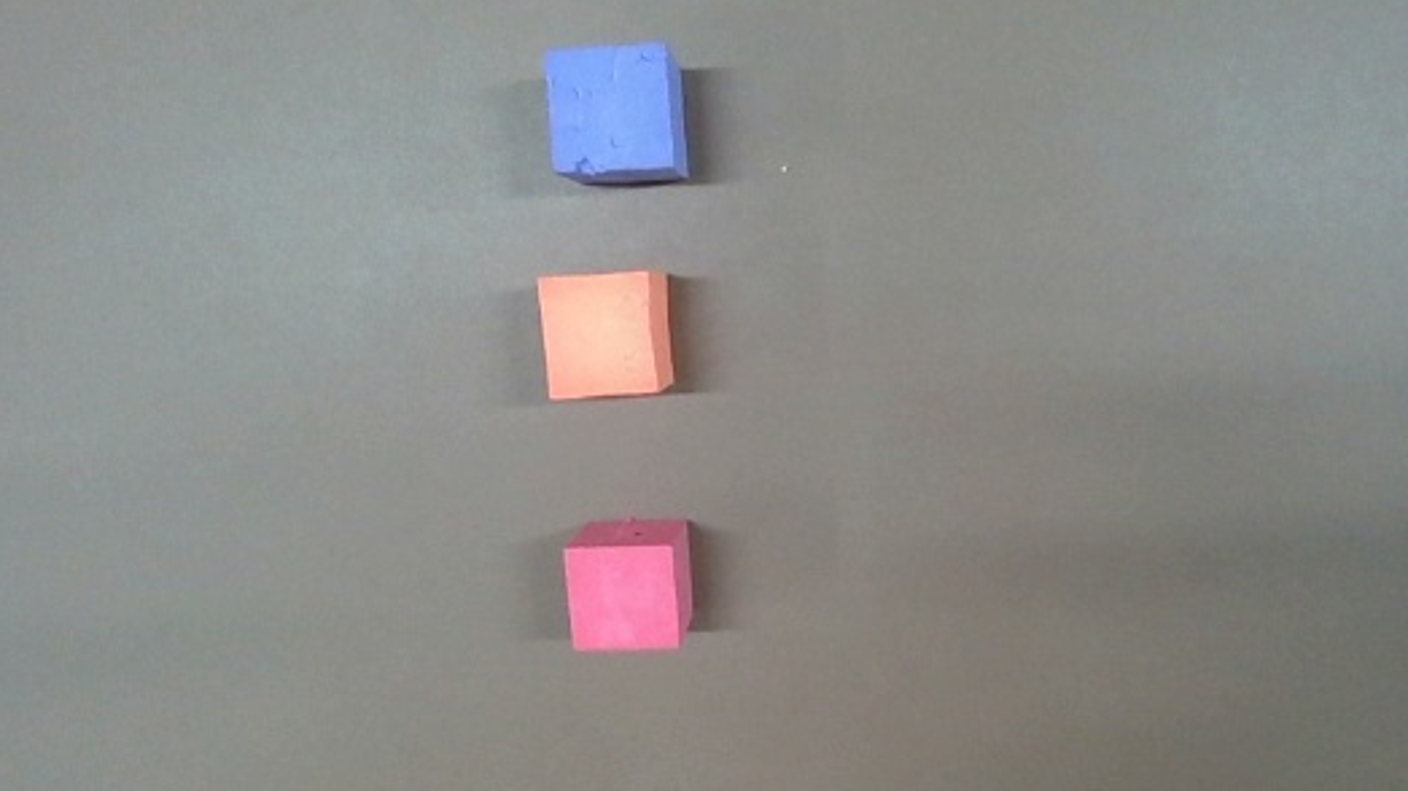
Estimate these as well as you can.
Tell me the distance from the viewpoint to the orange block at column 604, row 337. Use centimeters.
About 53.8 cm
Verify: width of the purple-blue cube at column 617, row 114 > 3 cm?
Yes
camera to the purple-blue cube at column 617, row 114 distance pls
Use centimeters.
About 51.6 cm
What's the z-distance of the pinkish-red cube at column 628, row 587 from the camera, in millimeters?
About 568 mm
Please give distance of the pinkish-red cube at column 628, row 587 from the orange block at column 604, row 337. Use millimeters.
About 135 mm
